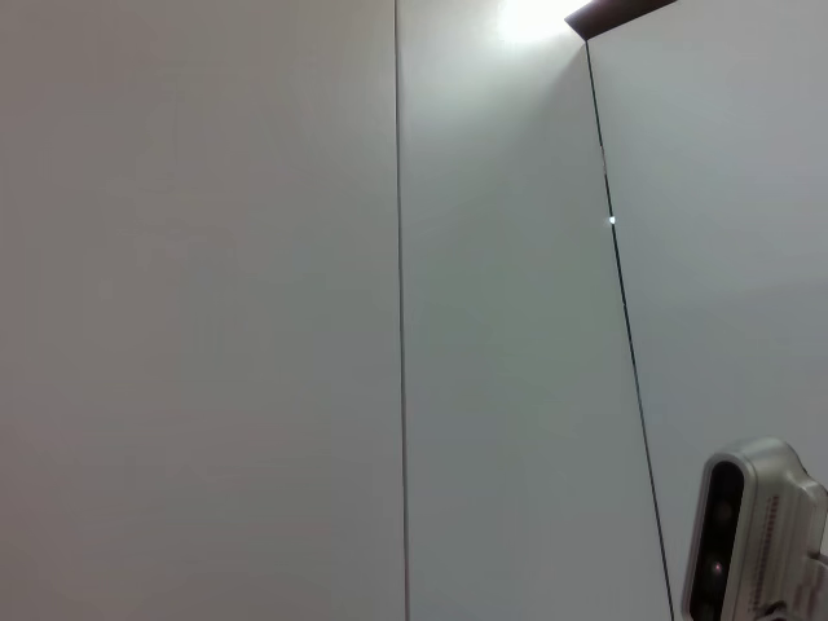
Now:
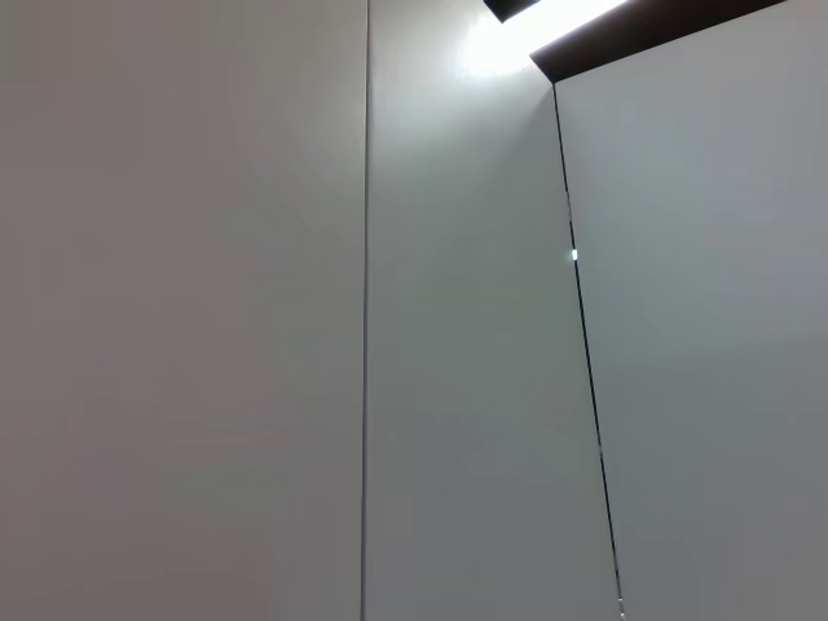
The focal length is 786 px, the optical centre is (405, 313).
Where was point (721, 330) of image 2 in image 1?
[752, 274]
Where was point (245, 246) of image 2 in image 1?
[290, 219]
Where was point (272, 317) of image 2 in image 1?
[317, 280]
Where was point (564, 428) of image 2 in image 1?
[602, 374]
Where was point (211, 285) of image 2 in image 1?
[263, 254]
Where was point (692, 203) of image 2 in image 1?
[723, 153]
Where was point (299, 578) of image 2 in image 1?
[351, 501]
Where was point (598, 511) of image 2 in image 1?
[638, 450]
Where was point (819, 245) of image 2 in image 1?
out of view
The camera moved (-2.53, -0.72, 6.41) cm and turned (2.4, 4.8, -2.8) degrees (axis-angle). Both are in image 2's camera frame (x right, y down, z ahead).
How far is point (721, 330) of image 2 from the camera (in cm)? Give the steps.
In image 1: (752, 274)
Lens distortion: small
Without the rotation = (752, 274) rotated by (-2.4, -4.8, 2.8) degrees = (676, 323)
Shift in x = 676 - 721 = -45 px
Pixels from centre = 676 - 405 = 271 px
Depth = (focal length * move right - pixels from centre * move ahead) / shift = (786 * (-2.53) - 271 * 6.41) / (-45) = (-1988.58 - 1737.11) / (-45) = -3725.69 / (-45) = 82.8 cm
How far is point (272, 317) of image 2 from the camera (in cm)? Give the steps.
In image 1: (317, 280)
Lens distortion: small
Without the rotation = (317, 280) rotated by (-2.4, -4.8, 2.8) degrees = (251, 307)
Shift in x = 251 - 272 = -21 px
Pixels from centre = 251 - 405 = -154 px
Depth = (focal length * move right - pixels from centre * move ahead) / shift = (786 * (-2.53) - (-154) * 6.41) / (-21) = (-1988.58 - (-987.14)) / (-21) = -1001.44 / (-21) = 47.7 cm
